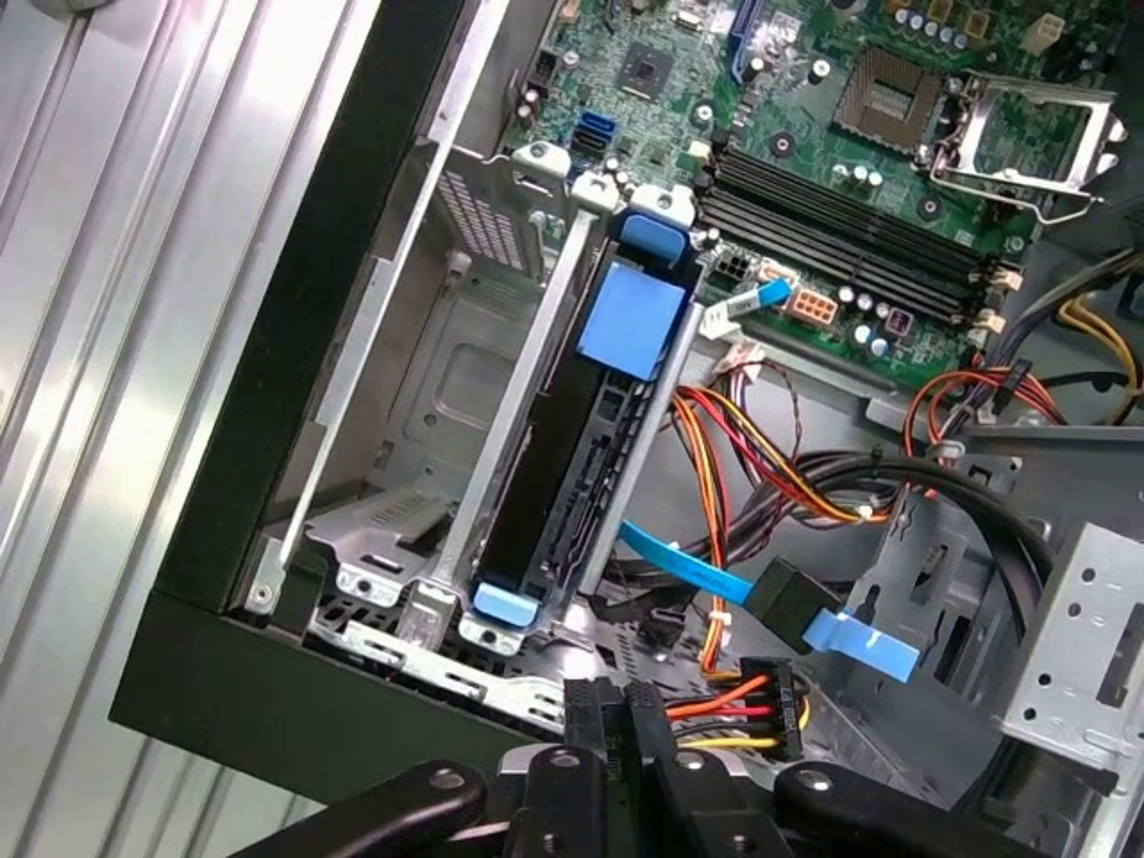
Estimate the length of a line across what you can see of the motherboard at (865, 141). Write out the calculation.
Real span ≈ 24.1 cm
Edges: (551, 29), (1046, 206)
Span in pixels = sqrt((1046 - 551)^2 + (206 - 29)^2) = 526 px
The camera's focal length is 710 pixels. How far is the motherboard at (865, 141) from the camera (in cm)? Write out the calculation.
Depth = focal length * real span / span in pixels = 710 * 24.1 / 526 = 32.5 cm
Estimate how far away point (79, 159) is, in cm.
34.1
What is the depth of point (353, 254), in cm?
17.1
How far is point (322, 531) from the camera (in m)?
0.20
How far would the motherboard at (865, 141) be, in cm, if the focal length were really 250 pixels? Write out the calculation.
Depth = focal length * real span / span in pixels = 250 * 24.1 / 526 = 11.5 cm
